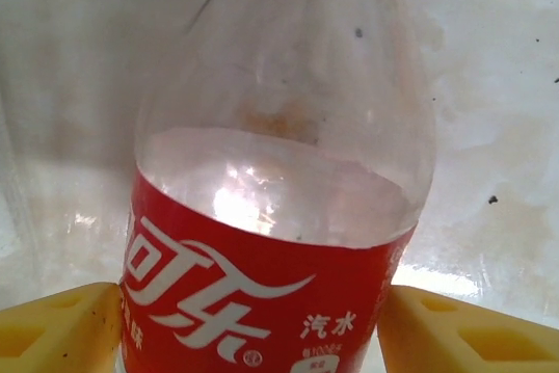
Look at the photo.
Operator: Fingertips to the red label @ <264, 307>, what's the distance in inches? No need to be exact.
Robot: 1 inch
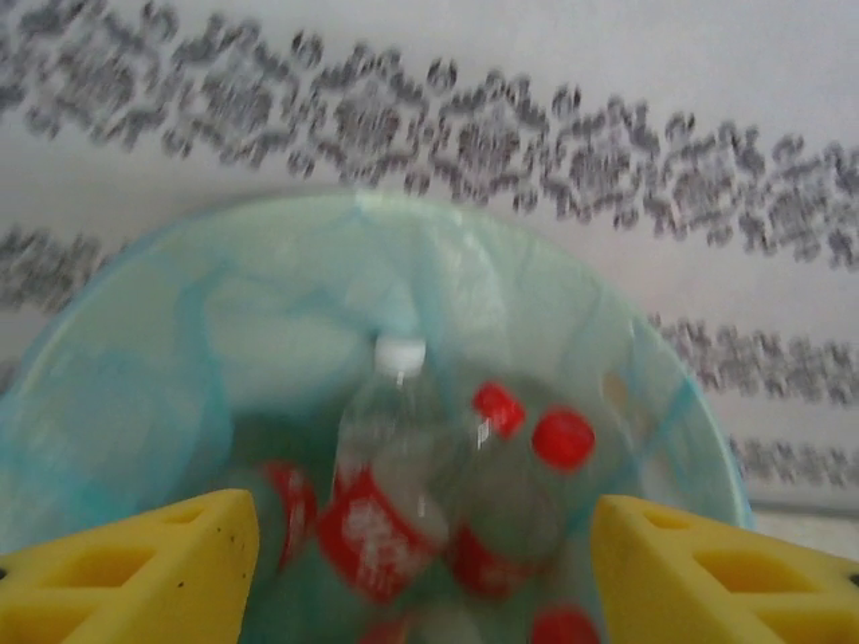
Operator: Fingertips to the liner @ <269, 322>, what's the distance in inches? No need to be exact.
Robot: 8 inches
